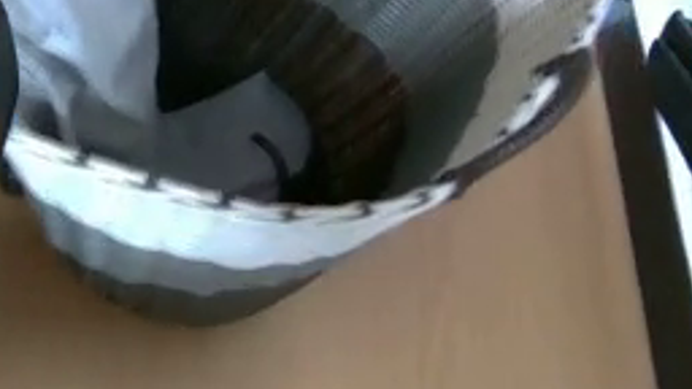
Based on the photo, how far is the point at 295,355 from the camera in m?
0.94

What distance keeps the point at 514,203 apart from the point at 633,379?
247mm

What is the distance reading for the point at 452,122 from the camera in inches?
31.37

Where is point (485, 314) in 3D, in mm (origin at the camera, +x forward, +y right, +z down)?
(1042, 157, 134)

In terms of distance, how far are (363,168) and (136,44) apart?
409 mm

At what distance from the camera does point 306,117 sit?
100.1 cm

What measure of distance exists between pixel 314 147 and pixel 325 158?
17mm

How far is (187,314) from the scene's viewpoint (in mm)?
856

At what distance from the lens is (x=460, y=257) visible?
3.428ft

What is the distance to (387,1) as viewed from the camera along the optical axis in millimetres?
882

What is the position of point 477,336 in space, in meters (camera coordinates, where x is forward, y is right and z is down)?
(1.031, 0.146, 0.156)

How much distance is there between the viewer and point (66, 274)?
860mm

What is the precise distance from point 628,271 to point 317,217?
2.406ft

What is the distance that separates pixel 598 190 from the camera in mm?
1146

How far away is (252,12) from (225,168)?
17.6 cm

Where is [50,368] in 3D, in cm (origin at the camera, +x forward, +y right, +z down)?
(83.7, -27.9, 16.4)

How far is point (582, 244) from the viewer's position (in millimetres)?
1118
